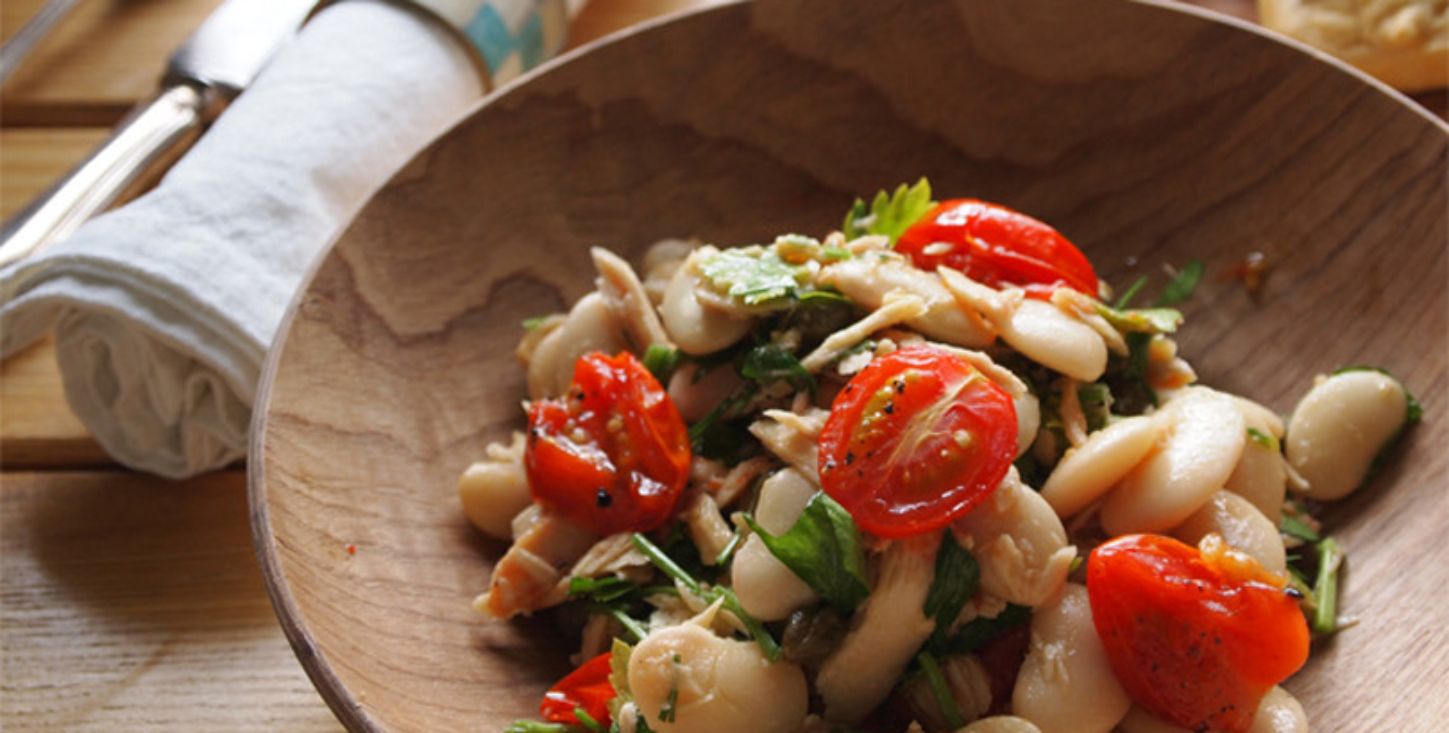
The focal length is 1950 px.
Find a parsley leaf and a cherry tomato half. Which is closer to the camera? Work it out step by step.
Parsley leaf: at (823, 551), depth ≈ 25.6 cm
Cherry tomato half: at (997, 247), depth ≈ 29.6 cm
Comparison: 25.6 < 29.6
Answer: parsley leaf
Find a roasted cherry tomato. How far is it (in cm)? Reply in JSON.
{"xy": [916, 442], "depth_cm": 25.5}
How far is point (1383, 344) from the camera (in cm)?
29.7
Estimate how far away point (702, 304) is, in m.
0.288
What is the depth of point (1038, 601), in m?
0.258
